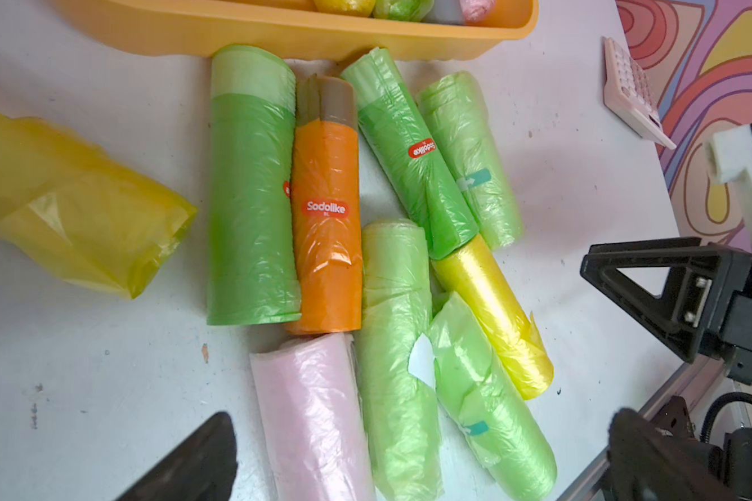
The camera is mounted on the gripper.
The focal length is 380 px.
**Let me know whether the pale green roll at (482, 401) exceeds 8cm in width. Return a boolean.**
False

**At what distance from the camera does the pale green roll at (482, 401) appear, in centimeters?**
25.8

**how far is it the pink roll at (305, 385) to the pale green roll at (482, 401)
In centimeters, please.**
12.6

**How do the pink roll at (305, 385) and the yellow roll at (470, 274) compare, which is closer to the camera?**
pink roll

